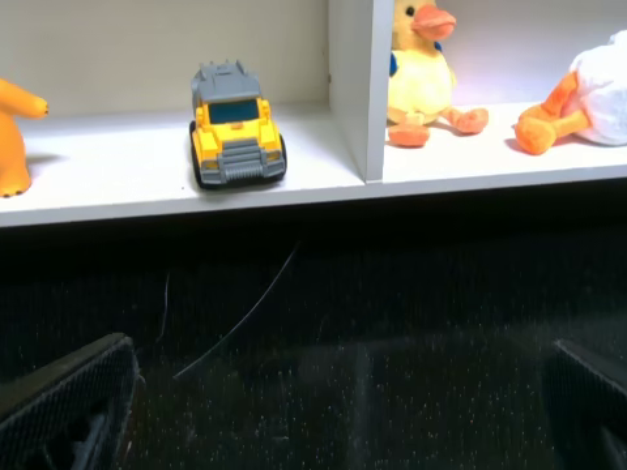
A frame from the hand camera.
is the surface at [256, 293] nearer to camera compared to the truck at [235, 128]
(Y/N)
N
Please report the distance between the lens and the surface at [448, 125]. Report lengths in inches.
about 14.8 inches
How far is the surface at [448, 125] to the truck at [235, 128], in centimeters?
about 20.0 centimeters
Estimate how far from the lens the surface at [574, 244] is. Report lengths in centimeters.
about 38.5 centimeters
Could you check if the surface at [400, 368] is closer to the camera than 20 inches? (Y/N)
Y
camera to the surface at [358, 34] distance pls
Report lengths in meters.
about 0.280 meters
